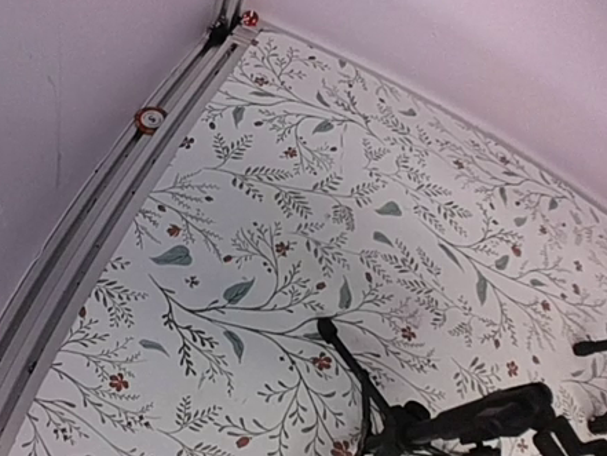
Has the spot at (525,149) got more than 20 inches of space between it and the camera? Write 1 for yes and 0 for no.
1
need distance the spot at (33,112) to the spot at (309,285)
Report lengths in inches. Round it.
Roughly 10 inches
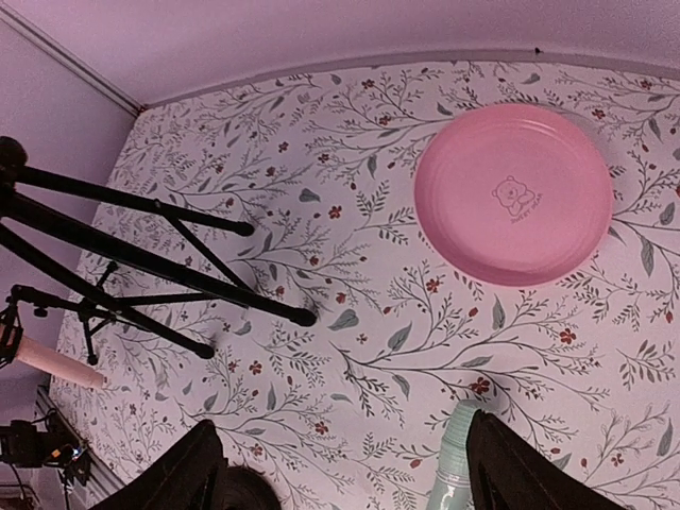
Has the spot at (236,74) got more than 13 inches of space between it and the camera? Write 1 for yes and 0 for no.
1
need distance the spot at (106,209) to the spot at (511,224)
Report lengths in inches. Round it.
Roughly 30 inches
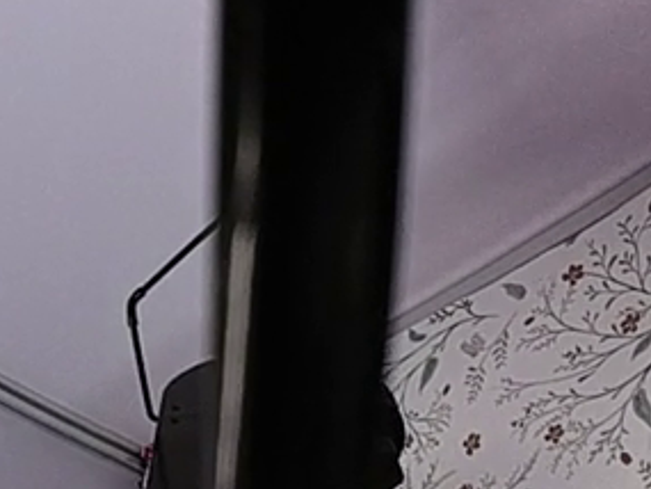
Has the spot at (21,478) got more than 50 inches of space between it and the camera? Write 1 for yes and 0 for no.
0
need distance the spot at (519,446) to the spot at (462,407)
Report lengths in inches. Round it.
Roughly 3 inches
